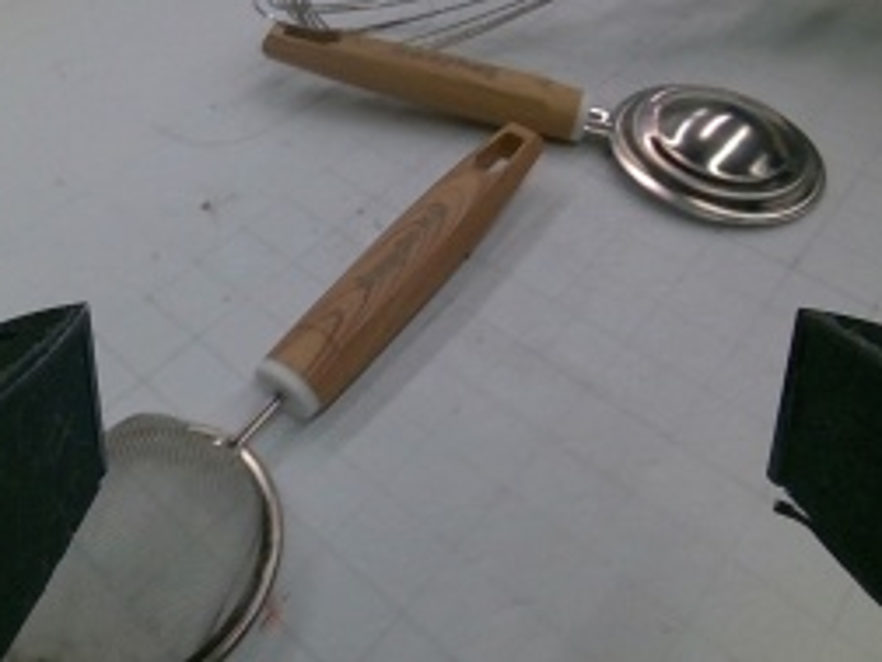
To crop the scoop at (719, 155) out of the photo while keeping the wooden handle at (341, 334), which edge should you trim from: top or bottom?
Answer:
Top
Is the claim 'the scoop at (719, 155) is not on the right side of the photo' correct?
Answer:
No
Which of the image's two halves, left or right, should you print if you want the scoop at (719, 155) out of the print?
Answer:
Left
